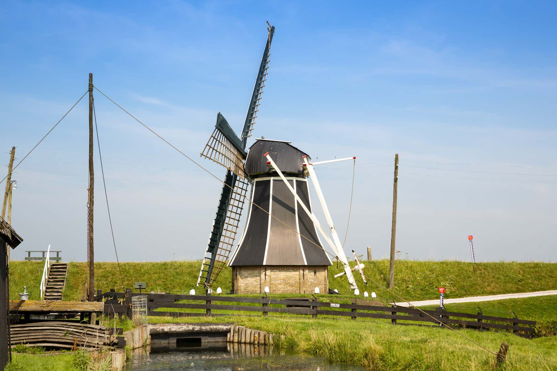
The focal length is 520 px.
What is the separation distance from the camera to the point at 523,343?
631 inches

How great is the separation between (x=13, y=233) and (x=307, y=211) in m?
17.0

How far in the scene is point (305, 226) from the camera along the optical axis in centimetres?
2601

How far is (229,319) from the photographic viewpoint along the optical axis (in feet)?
58.9

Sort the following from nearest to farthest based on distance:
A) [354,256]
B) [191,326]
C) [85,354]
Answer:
[85,354], [191,326], [354,256]

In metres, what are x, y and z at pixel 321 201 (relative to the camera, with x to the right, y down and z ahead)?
(2.11, 0.79, 25.33)

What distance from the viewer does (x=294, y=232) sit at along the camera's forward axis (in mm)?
25543

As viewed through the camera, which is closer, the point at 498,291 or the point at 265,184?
the point at 265,184

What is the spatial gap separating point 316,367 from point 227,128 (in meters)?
15.3

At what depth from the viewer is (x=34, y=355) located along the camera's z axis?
10822 millimetres

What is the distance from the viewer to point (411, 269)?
34.6 metres

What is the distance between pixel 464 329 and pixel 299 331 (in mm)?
6452

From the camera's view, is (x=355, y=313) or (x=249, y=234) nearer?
(x=355, y=313)

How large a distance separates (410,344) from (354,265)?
21.5 m

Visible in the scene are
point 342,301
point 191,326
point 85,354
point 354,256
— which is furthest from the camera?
point 354,256

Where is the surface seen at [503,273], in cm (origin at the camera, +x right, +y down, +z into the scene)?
(1497, 588, 3462)

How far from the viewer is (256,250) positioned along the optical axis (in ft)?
82.8

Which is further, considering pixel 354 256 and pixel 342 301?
pixel 354 256

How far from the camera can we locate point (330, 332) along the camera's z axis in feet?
49.2

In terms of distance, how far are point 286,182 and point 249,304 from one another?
657cm

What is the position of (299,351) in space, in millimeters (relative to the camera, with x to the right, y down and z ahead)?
(592, 4808, 14937)

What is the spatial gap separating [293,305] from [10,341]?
11.5 meters

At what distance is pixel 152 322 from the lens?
17.3 metres
